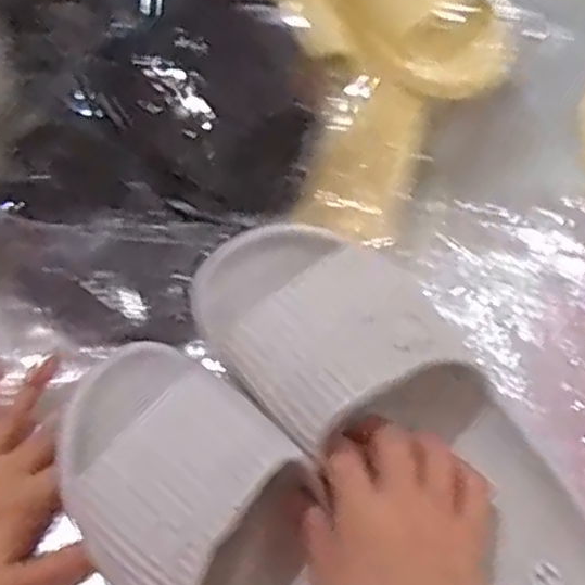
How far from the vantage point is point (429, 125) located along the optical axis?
1.859 feet

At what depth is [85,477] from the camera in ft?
1.370

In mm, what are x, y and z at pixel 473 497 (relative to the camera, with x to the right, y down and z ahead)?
(86, 98, 400)

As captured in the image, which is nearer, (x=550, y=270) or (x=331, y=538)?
(x=331, y=538)

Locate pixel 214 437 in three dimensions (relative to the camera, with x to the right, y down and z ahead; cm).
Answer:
(-4.2, 7.7, 43.3)

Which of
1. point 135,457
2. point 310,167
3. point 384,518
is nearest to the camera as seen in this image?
point 384,518

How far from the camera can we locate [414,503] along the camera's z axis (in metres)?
0.386

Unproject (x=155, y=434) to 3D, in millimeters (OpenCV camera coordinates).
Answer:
(-72, 74, 425)

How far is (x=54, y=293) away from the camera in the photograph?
0.475m

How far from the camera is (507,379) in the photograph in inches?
18.23

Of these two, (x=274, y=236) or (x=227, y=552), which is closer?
(x=227, y=552)

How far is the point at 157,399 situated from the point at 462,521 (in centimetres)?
16.2

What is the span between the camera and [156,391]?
429 millimetres

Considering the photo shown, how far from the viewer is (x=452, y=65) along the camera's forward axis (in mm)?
550

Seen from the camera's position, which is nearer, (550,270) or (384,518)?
(384,518)

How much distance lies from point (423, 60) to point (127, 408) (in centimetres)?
30.1

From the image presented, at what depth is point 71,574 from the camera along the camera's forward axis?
430 millimetres

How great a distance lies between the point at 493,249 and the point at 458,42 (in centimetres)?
15.1

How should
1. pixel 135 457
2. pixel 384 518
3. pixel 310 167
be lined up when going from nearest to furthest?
pixel 384 518
pixel 135 457
pixel 310 167

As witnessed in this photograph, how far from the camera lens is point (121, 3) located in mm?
463

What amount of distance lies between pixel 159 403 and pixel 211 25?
0.707ft

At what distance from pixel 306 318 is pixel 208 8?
18.4cm

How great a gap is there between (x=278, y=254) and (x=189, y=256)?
0.204 ft
